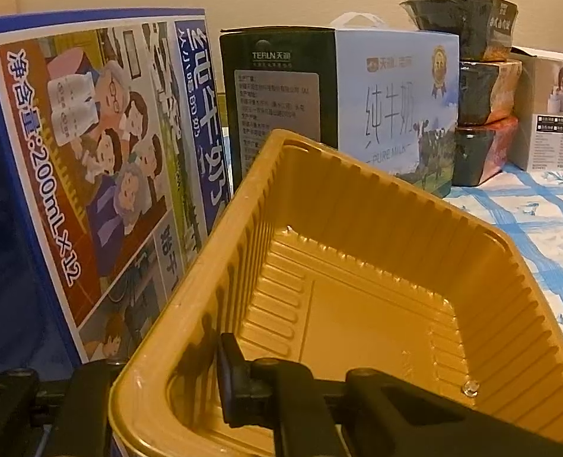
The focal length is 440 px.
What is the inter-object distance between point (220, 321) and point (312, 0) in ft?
3.758

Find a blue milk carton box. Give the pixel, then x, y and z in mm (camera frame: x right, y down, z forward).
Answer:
(17,214), at (-86, -5, 126)

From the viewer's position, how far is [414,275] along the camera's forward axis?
337mm

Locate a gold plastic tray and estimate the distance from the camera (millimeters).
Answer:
(503,285), 293 millimeters

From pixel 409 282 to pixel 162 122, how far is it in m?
0.220

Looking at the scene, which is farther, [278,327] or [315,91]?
[315,91]

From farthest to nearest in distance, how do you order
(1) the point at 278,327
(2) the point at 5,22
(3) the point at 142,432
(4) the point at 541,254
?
(4) the point at 541,254 → (1) the point at 278,327 → (2) the point at 5,22 → (3) the point at 142,432

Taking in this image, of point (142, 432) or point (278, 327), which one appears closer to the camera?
point (142, 432)

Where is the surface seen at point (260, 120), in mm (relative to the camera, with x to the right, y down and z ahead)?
(-17, -93, 375)

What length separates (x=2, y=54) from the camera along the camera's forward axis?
0.360 feet

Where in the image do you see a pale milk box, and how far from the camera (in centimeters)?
[391, 107], 37.9 centimeters

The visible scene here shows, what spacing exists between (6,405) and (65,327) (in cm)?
8.9

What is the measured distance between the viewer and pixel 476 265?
1.082 ft

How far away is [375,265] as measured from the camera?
1.101 ft

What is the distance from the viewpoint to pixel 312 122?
0.337 metres

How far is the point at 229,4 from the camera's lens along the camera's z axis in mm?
1091

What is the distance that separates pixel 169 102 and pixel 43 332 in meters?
0.163

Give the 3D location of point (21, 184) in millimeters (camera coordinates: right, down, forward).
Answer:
(-83, -15, 124)

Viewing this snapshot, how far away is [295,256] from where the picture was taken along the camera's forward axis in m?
0.299

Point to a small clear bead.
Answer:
[469,387]

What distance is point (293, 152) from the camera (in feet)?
1.000

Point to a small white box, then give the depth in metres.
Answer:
[554, 107], 0.587 metres
